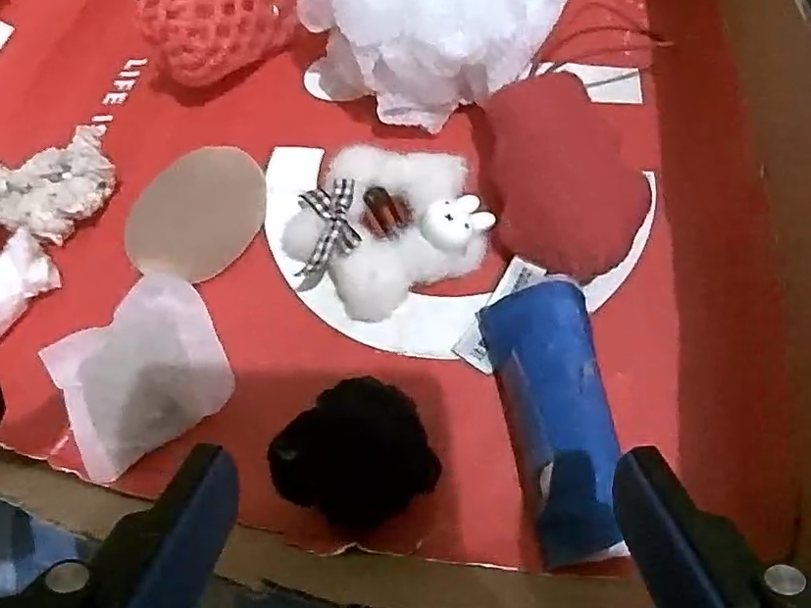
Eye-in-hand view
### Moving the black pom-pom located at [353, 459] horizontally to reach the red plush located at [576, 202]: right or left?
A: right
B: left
A: right

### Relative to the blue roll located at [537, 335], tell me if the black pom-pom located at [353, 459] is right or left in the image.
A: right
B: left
B: left

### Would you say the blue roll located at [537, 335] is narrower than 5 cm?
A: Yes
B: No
A: Yes

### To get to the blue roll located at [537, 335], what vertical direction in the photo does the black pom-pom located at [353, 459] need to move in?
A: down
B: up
B: up

